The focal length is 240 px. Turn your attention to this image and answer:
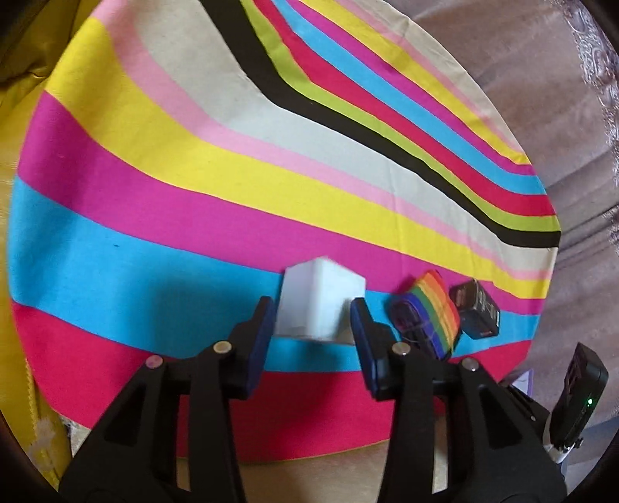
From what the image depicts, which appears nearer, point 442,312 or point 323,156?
point 442,312

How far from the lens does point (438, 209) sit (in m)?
0.293

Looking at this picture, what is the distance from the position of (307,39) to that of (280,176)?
9.85 inches

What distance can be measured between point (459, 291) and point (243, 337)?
23.7 centimetres

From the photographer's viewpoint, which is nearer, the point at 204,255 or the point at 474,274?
the point at 204,255

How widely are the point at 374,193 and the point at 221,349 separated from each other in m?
0.205

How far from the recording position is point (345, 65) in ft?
0.987

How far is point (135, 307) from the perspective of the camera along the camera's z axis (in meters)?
0.103

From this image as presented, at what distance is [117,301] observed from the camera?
9.8 cm

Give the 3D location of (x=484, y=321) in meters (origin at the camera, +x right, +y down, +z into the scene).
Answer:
(0.187, 0.087, 0.201)

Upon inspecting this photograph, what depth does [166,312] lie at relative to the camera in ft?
0.367

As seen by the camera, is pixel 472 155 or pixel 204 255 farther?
pixel 472 155

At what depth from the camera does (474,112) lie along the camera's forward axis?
0.419 m

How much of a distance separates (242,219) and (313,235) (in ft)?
0.178

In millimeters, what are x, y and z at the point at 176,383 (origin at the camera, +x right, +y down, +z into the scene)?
(-48, 50, 63)

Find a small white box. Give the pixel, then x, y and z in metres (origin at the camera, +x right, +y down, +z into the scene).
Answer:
(317, 302), at (0.002, 0.029, 0.112)

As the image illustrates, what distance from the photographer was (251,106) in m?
0.189

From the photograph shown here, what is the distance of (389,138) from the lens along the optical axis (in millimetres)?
300
